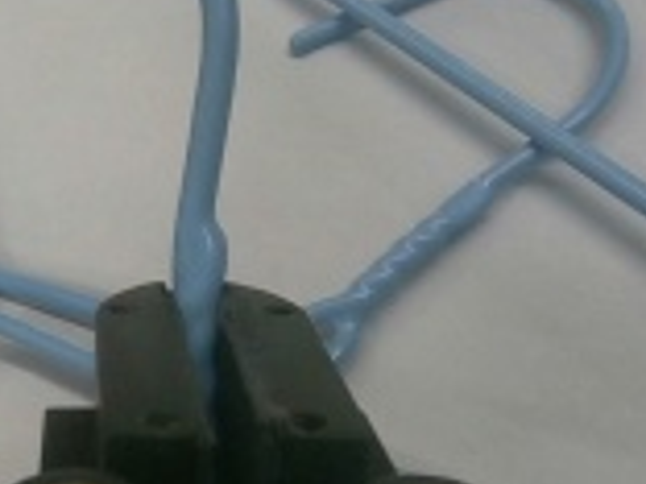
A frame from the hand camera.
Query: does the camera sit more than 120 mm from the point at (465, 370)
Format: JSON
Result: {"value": true}
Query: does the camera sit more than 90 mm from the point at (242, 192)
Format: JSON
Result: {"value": true}
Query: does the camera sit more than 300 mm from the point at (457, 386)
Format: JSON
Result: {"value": false}
